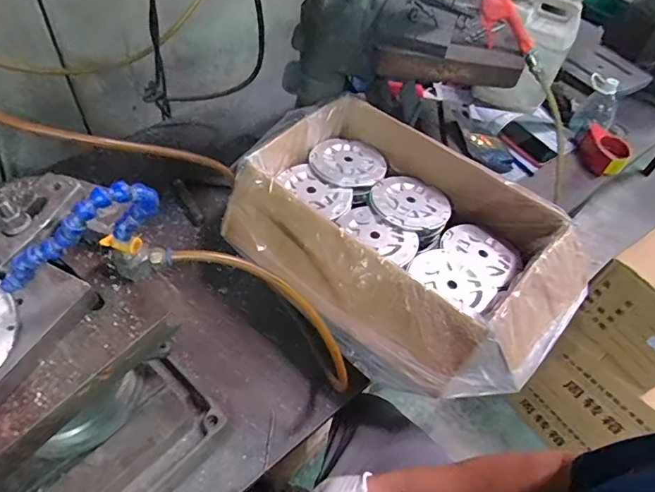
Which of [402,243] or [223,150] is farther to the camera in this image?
[223,150]

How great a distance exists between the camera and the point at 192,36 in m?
1.31

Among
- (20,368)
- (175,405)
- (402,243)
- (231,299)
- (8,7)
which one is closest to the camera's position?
(20,368)

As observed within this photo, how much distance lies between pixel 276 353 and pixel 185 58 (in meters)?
0.91

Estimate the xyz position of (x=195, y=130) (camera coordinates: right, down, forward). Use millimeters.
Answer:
(-313, -271, 1122)

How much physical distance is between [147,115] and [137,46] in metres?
0.18

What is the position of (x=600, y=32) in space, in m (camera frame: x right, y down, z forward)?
(1.022, -0.798, 1.782)

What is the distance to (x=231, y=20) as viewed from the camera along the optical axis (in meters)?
1.33

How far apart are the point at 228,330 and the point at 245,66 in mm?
955

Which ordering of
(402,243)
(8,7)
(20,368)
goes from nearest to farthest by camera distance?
(20,368)
(402,243)
(8,7)

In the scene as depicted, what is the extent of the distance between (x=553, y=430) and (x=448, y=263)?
34.35 inches

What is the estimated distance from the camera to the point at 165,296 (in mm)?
795

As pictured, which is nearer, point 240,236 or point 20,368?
point 20,368

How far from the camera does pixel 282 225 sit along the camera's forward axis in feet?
2.33

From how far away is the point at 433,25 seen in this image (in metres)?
0.84

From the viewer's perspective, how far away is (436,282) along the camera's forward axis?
2.262ft

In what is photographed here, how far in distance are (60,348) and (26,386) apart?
39mm

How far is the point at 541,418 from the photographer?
130.0cm

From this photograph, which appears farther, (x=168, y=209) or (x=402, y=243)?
(x=168, y=209)

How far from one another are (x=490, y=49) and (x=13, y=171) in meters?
1.06

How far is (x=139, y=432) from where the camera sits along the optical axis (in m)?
0.61

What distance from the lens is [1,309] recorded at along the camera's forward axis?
1.324 feet

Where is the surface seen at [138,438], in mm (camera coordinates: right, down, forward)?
(-249, 253, 607)
